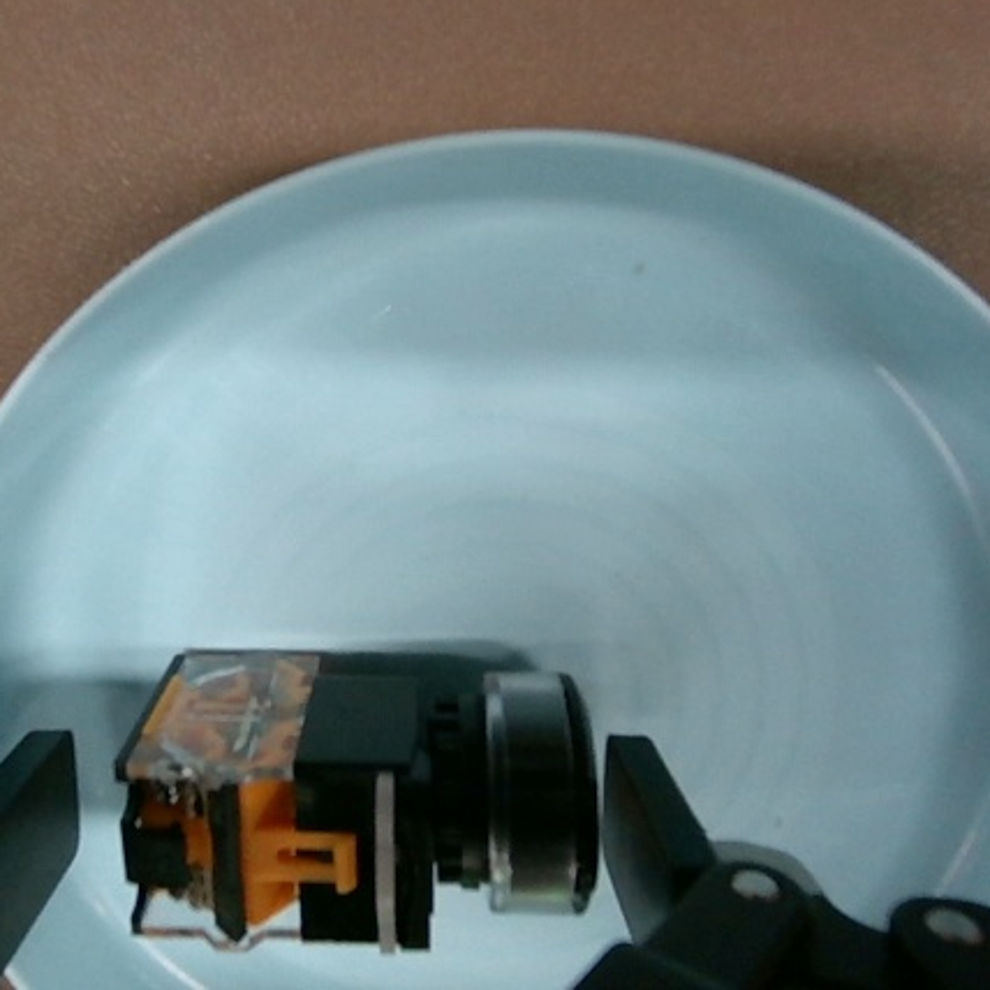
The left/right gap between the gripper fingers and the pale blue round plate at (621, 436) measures 4.5 cm to the right.
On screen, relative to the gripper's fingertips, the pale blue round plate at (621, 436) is higher.
